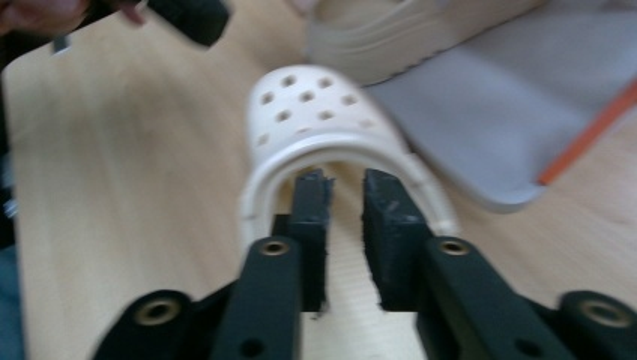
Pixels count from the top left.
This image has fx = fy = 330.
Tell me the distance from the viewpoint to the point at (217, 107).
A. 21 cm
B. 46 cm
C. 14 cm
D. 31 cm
D. 31 cm
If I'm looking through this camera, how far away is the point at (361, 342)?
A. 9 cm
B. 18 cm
B. 18 cm
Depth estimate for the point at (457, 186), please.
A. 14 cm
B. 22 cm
B. 22 cm
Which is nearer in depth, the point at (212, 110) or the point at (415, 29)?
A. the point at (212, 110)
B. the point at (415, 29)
B. the point at (415, 29)
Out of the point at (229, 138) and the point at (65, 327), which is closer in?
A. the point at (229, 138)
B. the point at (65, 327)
B. the point at (65, 327)
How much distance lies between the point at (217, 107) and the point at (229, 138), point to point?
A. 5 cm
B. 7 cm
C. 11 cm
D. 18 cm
A. 5 cm
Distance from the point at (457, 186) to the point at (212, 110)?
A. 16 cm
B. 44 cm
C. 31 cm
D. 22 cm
D. 22 cm
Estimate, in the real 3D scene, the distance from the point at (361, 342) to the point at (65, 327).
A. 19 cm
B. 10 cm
A. 19 cm
